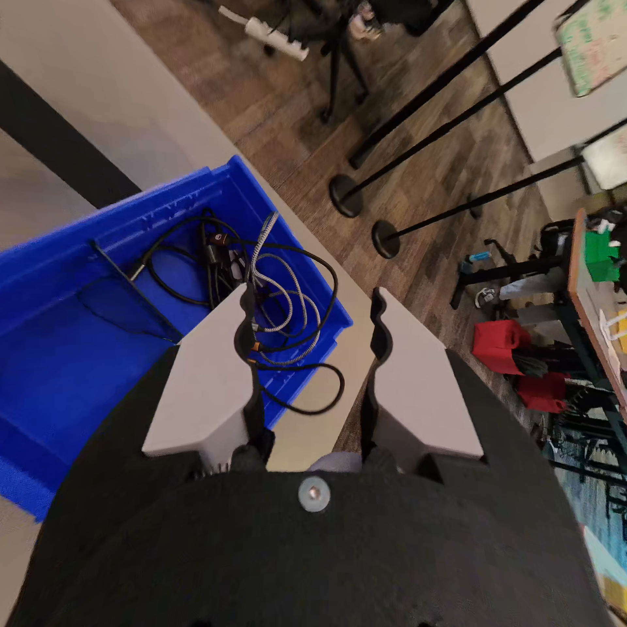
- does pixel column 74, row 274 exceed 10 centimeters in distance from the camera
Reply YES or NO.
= YES
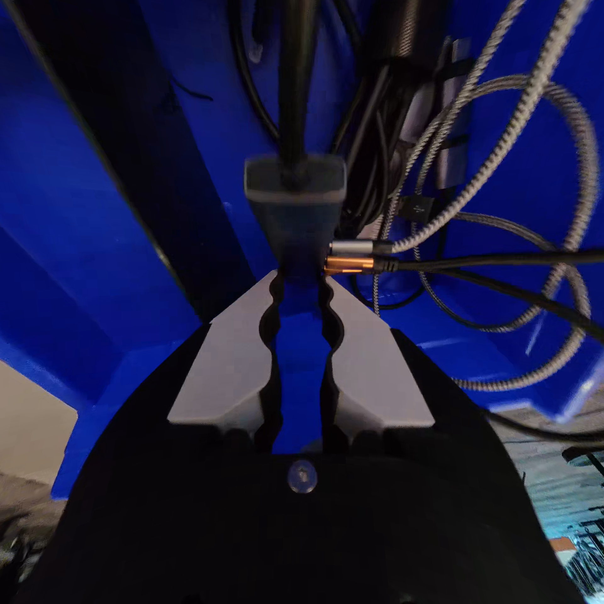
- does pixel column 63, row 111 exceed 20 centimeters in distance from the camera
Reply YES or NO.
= NO
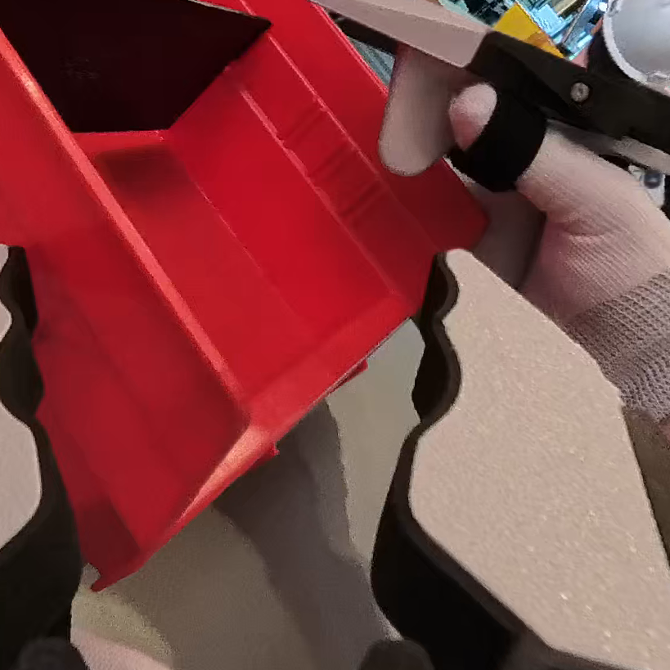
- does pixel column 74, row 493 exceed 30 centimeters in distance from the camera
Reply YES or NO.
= NO
